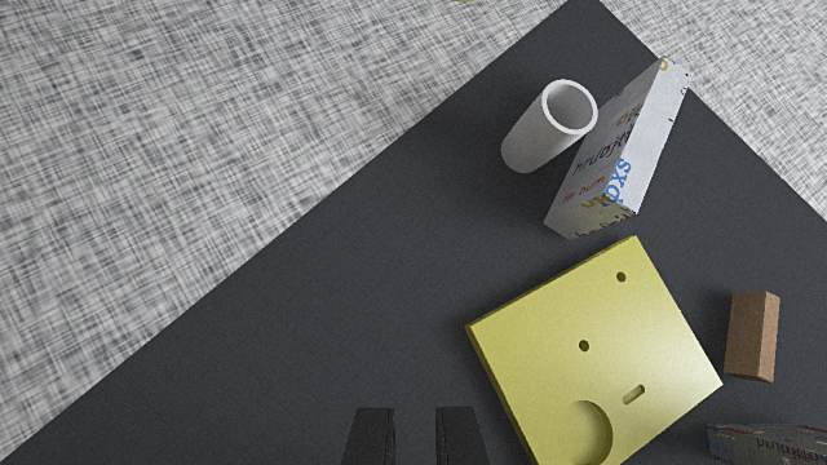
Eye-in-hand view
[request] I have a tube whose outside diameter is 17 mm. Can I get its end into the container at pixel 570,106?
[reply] Yes.
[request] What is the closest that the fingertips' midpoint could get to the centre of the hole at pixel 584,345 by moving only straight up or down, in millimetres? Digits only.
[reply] 136
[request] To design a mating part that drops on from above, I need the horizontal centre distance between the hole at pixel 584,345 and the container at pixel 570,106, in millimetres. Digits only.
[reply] 140
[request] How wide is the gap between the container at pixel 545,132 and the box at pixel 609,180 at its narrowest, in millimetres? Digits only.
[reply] 20
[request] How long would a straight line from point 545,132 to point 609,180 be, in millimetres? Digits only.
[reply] 45
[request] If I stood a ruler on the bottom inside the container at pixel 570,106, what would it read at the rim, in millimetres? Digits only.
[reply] 57
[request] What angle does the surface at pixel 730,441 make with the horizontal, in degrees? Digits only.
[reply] 90
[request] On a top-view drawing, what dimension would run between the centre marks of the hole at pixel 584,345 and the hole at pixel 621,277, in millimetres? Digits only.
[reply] 56
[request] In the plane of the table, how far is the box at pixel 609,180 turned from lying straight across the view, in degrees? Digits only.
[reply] 59
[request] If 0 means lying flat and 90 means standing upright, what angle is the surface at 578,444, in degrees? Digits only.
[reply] 0
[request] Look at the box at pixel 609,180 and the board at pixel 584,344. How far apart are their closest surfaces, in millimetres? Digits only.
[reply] 17
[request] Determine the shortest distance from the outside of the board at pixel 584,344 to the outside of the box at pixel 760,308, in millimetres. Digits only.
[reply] 15
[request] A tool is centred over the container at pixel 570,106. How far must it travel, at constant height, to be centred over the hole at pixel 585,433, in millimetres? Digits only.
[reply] 190
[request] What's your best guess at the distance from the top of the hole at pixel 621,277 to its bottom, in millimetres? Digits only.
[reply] 5
